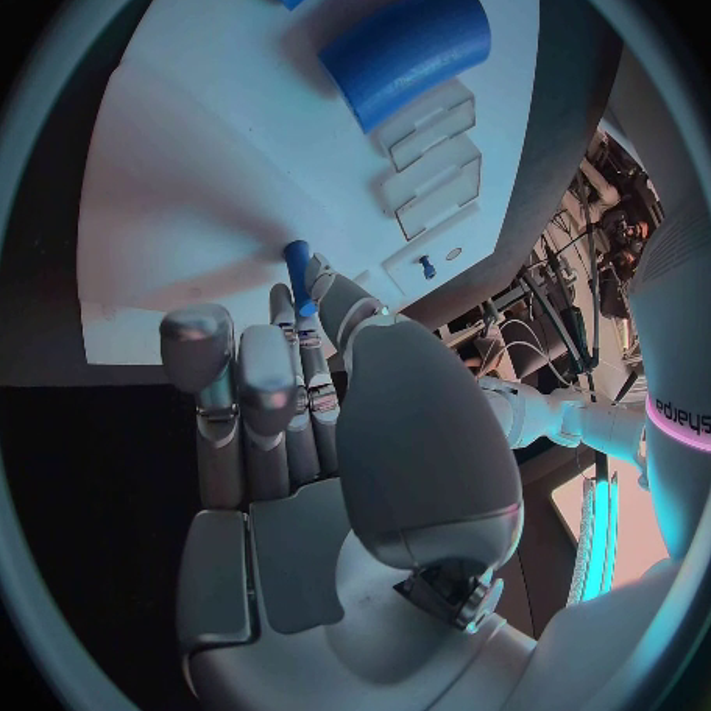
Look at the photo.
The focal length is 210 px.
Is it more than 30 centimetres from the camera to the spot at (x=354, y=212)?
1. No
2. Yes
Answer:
1.
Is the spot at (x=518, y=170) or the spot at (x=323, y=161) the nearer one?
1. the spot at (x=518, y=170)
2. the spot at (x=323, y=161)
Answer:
2.
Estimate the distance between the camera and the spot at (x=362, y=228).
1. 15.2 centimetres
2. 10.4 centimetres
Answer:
1.
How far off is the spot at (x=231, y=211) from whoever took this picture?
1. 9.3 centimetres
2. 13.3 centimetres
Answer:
1.
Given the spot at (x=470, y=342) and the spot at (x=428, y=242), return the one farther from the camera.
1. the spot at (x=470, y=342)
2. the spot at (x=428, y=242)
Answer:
1.
